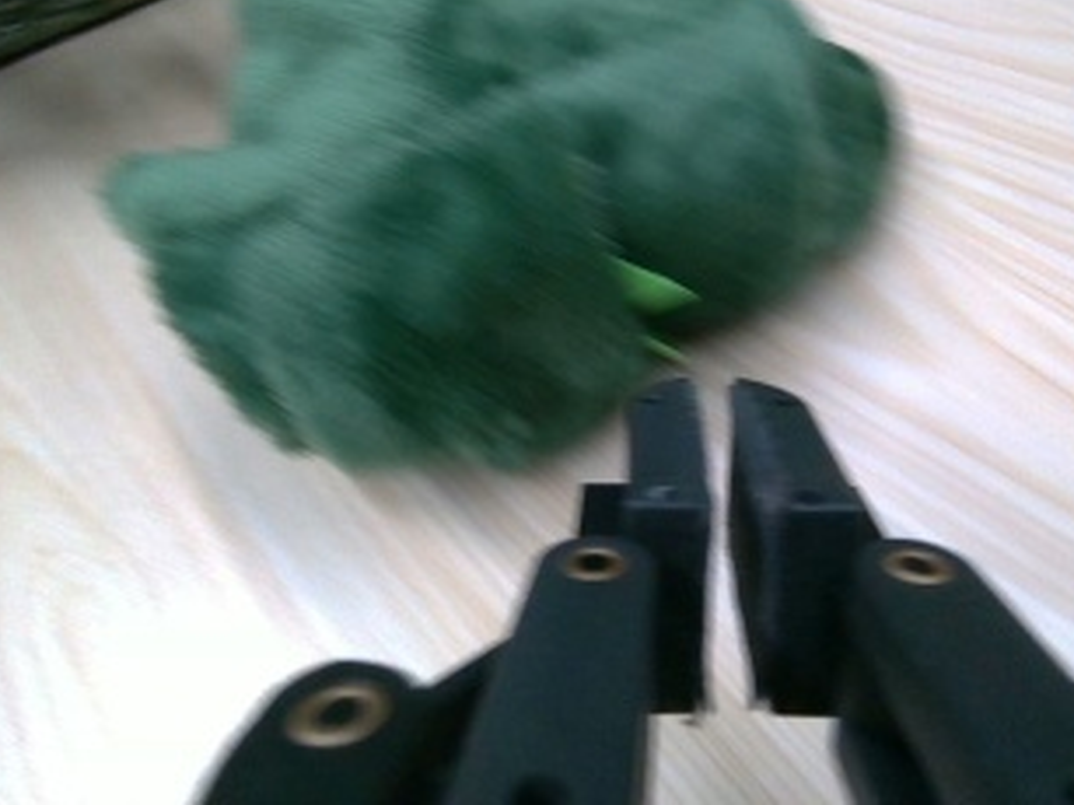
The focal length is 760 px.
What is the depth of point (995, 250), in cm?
18.4
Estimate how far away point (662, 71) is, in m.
0.14
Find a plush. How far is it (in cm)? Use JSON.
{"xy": [470, 229], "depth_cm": 12.6}
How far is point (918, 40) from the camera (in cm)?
23.8
